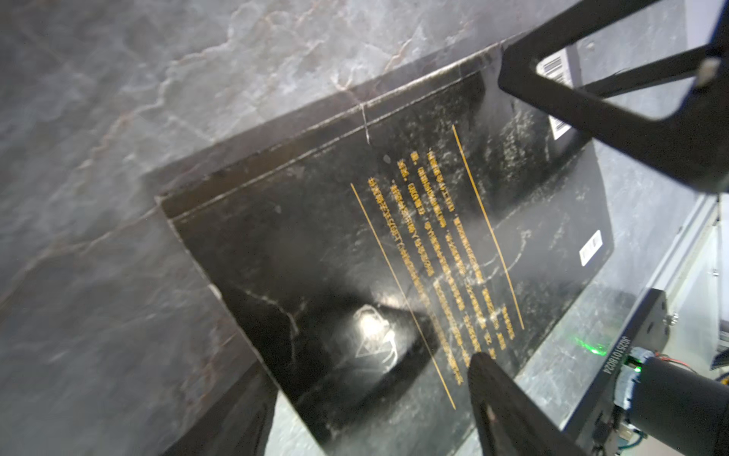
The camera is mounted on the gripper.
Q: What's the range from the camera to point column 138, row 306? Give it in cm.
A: Approximately 7.9 centimetres
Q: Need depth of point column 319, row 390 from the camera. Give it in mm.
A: Approximately 92 millimetres
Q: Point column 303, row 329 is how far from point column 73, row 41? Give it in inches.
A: Approximately 3.9 inches
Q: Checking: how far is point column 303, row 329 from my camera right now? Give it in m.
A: Approximately 0.088 metres
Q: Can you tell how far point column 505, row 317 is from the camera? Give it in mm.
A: Approximately 135 millimetres
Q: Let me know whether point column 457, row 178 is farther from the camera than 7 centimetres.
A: Yep
